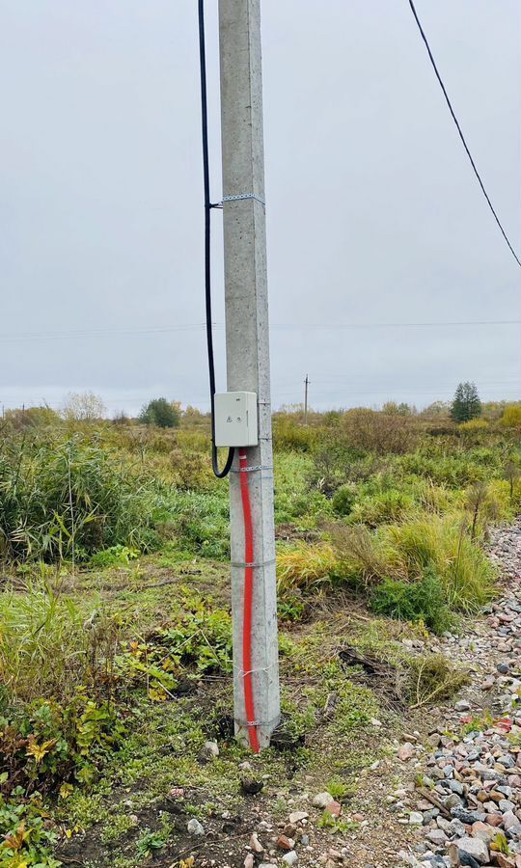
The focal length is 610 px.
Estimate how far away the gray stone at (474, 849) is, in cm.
203.3
